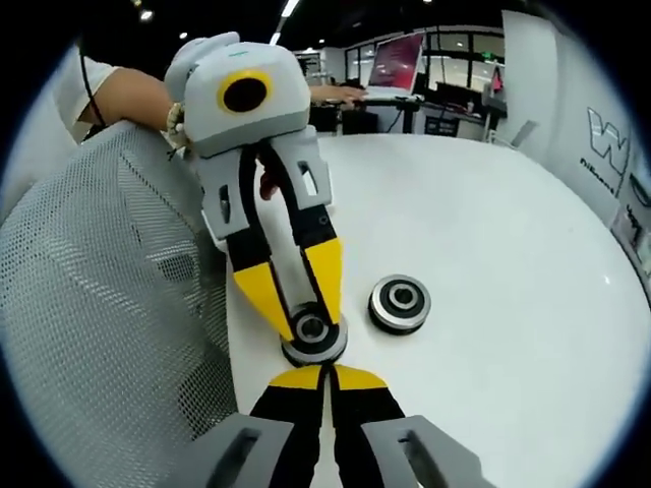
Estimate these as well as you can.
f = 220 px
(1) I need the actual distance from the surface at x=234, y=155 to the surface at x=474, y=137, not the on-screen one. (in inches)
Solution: 97.2
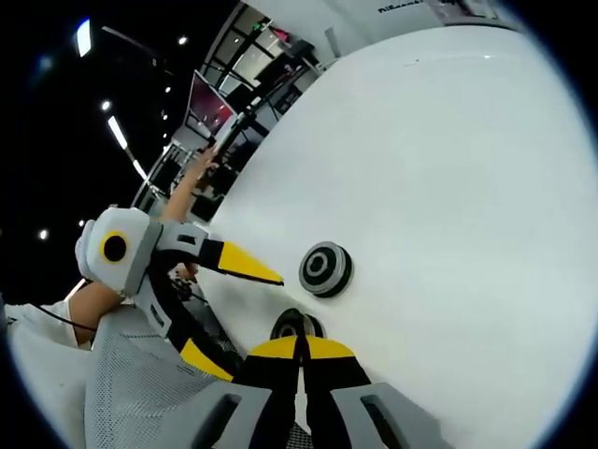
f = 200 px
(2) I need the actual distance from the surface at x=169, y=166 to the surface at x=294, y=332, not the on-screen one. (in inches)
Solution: 151.4
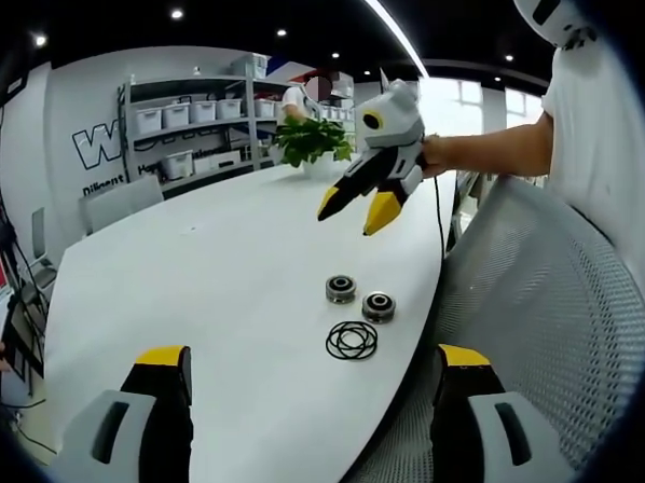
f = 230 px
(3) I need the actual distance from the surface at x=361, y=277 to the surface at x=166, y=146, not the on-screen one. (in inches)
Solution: 109.9
